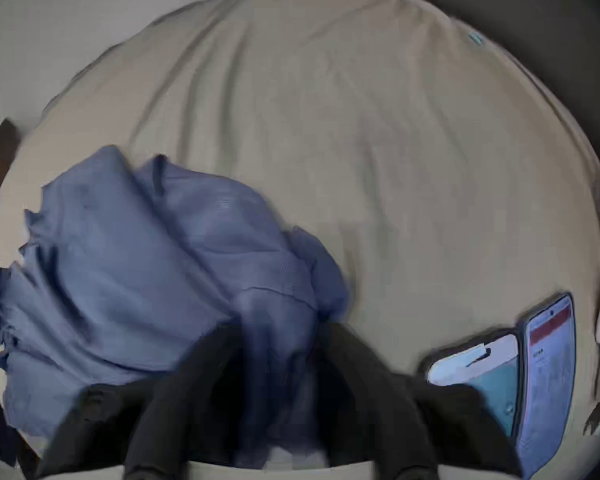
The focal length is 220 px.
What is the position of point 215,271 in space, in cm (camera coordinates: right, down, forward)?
(-5.1, 2.0, 12.9)

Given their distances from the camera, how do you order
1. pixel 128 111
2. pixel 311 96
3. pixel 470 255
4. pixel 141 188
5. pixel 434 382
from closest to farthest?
pixel 434 382 → pixel 470 255 → pixel 141 188 → pixel 311 96 → pixel 128 111

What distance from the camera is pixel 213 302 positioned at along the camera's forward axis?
0.393ft

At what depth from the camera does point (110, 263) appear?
12.8cm

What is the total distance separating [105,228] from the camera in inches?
5.43

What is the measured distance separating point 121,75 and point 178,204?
1.844 feet

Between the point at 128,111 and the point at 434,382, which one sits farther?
the point at 128,111

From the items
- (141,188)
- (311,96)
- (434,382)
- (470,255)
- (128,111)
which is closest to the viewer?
(434,382)

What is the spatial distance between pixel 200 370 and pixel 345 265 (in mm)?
96

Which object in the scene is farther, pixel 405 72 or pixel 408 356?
pixel 405 72

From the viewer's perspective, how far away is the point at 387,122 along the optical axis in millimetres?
166

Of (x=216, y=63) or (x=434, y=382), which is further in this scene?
(x=216, y=63)

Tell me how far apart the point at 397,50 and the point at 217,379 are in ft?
1.218

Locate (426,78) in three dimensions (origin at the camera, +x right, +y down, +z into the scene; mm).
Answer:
(150, -178, 185)

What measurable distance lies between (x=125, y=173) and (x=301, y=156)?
161 mm

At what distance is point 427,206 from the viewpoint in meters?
0.138

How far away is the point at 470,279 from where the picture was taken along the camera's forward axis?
0.392 ft

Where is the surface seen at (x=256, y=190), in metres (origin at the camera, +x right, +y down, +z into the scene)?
(-0.030, -0.035, 0.153)

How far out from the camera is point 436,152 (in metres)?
0.152

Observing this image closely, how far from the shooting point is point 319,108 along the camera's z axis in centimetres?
17.9

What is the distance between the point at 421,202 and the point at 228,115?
187 mm

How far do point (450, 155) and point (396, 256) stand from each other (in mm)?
102

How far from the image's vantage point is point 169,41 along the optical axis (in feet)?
1.191
